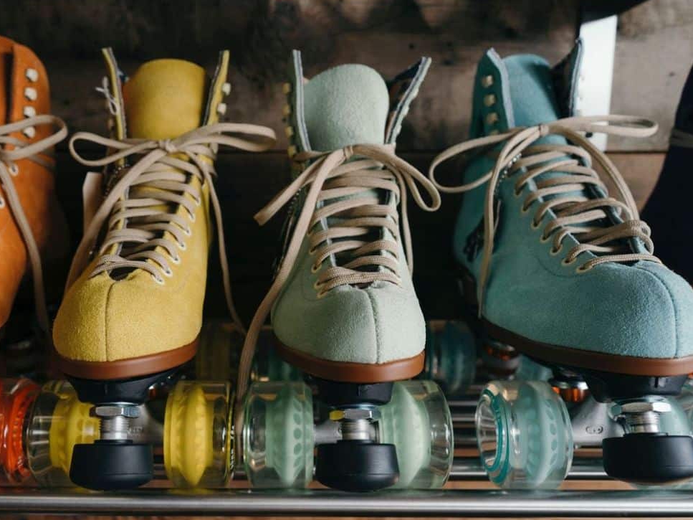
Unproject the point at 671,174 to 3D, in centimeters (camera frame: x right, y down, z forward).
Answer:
(32, -8, 54)

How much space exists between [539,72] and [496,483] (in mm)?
375

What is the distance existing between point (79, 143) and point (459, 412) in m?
0.50

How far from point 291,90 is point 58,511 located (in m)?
0.36

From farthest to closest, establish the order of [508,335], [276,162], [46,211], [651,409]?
[276,162]
[46,211]
[508,335]
[651,409]

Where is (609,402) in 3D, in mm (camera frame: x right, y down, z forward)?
(190, 103, 399)

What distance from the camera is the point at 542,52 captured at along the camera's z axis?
64 centimetres

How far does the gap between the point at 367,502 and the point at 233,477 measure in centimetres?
12

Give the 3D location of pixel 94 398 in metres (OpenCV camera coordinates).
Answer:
(-0.16, 0.09, 0.36)

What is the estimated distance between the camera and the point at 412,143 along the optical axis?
651 mm

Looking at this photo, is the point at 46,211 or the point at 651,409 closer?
the point at 651,409

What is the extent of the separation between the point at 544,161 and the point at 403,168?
0.44 ft

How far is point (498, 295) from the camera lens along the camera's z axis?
1.51 feet

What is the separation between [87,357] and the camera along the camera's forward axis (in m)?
0.35

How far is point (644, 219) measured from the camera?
57cm

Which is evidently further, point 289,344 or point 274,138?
point 274,138

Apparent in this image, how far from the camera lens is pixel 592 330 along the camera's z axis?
1.21ft

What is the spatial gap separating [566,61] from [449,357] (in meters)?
0.30

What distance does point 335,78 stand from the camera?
1.57 feet

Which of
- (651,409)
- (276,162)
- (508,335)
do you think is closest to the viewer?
(651,409)

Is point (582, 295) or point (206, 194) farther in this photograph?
point (206, 194)

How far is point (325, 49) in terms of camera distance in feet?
2.10

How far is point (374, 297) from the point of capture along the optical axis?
37cm
